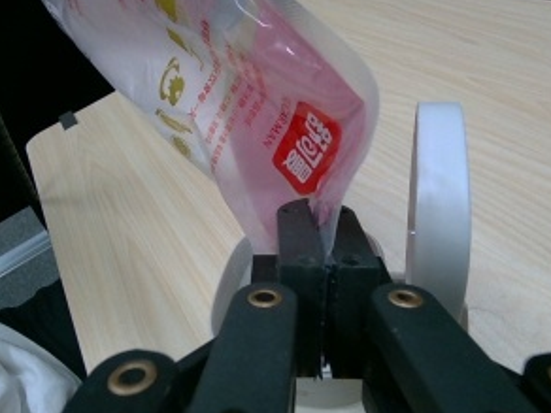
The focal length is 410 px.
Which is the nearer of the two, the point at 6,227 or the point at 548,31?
the point at 548,31

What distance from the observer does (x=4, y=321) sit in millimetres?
442

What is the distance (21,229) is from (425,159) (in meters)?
1.628

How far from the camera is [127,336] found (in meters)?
0.309

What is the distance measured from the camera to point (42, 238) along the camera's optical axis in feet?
4.488

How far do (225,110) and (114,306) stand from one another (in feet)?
0.814

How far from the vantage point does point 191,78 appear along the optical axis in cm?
15.2

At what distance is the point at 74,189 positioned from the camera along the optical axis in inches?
18.10

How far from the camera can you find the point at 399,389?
0.215 feet

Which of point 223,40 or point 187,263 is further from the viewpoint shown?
point 187,263

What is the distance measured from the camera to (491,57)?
422 millimetres

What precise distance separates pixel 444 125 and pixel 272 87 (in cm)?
4.9

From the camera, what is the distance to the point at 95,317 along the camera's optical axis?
32.9 cm

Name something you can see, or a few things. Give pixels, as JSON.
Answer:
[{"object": "film", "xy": [276, 187]}]

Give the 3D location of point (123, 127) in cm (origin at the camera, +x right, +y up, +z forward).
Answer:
(-19.4, 10.1, 52.3)

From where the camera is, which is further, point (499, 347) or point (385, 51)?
point (385, 51)

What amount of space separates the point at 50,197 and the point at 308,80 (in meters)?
0.442

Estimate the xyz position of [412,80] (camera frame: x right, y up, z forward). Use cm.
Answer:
(14.4, 13.3, 43.0)
